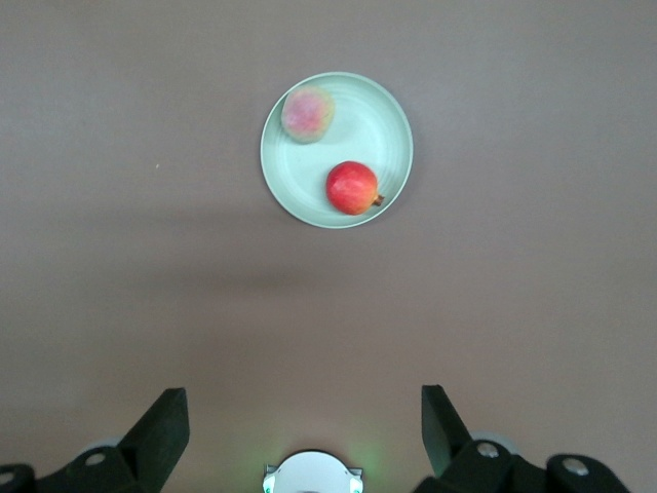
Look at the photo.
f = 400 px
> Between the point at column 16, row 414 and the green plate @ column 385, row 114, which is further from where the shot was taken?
point at column 16, row 414
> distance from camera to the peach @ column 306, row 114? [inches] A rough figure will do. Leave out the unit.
21
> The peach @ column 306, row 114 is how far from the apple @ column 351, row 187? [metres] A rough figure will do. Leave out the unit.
0.11
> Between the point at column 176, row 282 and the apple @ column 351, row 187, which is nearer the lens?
apple @ column 351, row 187
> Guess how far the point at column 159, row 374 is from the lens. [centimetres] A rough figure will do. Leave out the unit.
71
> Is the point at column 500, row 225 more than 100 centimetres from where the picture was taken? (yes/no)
no
